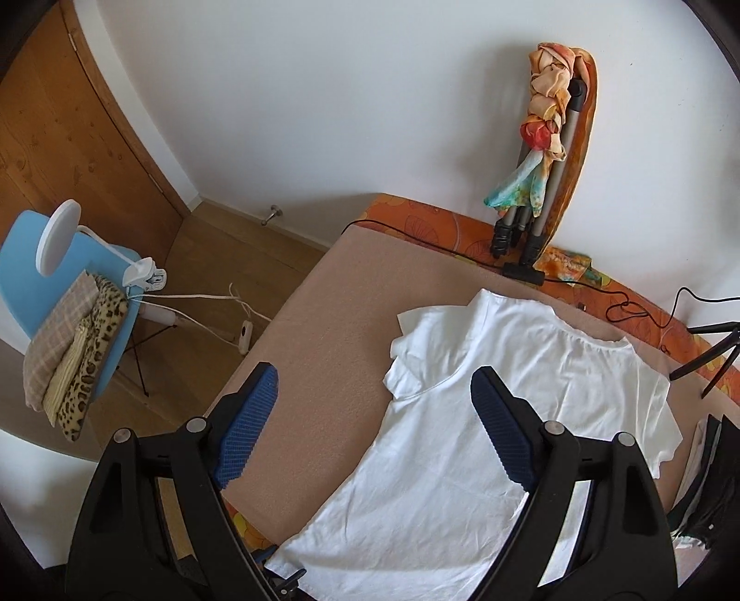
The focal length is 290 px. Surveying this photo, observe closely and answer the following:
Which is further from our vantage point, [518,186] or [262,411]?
[518,186]

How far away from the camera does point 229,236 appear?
111.8 cm

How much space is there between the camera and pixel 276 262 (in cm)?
99.4

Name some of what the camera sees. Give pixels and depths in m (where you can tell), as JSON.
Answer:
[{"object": "tee", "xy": [450, 439], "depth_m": 0.310}, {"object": "blue chair", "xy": [33, 267]}]

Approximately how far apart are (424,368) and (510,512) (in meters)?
0.23

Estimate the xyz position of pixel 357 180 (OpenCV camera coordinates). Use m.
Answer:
(-0.029, -0.234, 0.575)

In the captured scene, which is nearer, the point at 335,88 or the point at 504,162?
the point at 504,162

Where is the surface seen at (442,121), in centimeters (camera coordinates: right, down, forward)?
(10.2, -24.3, 34.8)

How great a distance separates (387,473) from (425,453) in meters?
0.05

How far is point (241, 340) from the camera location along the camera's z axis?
837 millimetres

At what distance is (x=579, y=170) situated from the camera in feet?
0.82

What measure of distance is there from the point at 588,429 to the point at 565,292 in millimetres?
213

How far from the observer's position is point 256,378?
93 millimetres

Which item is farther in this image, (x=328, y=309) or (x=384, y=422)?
(x=328, y=309)

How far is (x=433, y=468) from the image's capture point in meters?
0.29

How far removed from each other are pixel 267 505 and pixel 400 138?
23.52 inches

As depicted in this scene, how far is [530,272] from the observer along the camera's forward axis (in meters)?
0.39

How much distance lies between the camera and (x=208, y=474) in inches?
2.03
